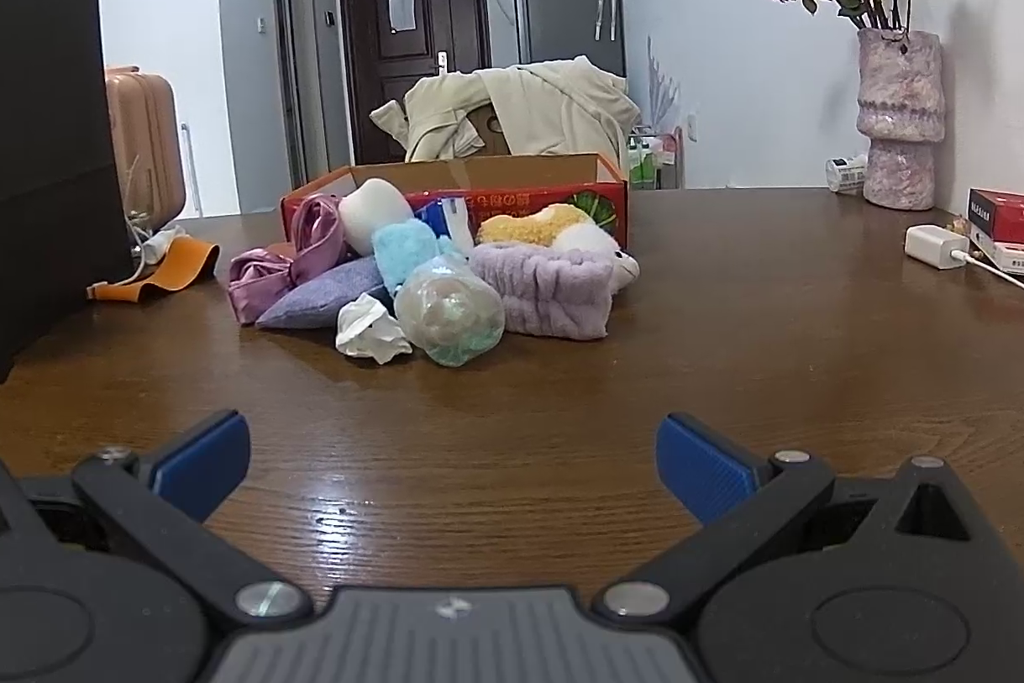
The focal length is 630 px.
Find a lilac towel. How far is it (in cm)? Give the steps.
Position in the image: (559, 293)
Endpoints: (534, 334), (544, 247)
Size in pixels = √((544 − 534)² + (334 − 247)²) = 88 px
Physical size ≈ 5.7 cm
Distance from the camera = focal length × physical size ÷ size in pixels = 630 × 5.7 ÷ 88 = 40.8 cm
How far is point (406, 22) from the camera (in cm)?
464.4
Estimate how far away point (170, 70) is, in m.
2.760
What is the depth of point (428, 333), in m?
0.363
